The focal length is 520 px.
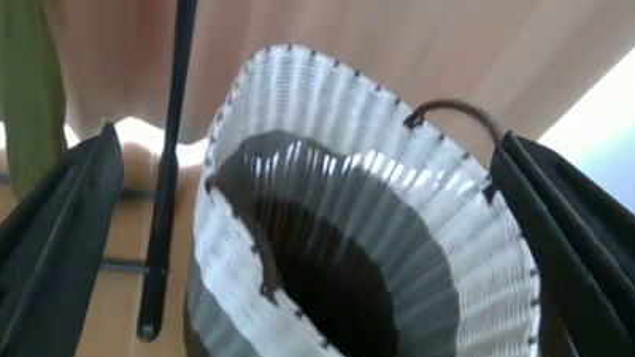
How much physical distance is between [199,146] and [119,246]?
27.4 centimetres

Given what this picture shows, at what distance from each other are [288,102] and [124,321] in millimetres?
434

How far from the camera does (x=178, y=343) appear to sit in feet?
2.670

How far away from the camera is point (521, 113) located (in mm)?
1090

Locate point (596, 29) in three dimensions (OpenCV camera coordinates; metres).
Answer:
(0.473, -0.254, 0.912)

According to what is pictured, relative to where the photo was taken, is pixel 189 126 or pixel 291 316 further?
pixel 189 126

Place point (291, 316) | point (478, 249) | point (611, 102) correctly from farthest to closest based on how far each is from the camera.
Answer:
point (611, 102) → point (478, 249) → point (291, 316)

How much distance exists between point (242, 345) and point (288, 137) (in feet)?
1.110

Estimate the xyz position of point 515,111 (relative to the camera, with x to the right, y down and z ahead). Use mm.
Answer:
(401, -136, 1085)

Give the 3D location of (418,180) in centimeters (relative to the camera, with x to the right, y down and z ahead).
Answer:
(13.4, 0.3, 70.4)

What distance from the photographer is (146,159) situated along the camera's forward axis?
97.1 cm

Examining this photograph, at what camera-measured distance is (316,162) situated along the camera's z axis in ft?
2.748

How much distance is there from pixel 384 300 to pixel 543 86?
0.525 meters

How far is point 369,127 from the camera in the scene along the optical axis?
2.440 ft

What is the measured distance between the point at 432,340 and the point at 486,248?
15.9cm

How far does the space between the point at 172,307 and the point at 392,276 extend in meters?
0.365

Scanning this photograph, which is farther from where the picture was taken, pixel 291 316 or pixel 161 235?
pixel 161 235

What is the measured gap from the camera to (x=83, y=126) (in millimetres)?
982

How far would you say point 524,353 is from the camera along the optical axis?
0.540 meters

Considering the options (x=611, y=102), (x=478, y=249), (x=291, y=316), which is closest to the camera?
(x=291, y=316)

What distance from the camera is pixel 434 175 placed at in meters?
0.674

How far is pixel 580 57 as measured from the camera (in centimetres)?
96.7

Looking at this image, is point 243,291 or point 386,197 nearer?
point 243,291
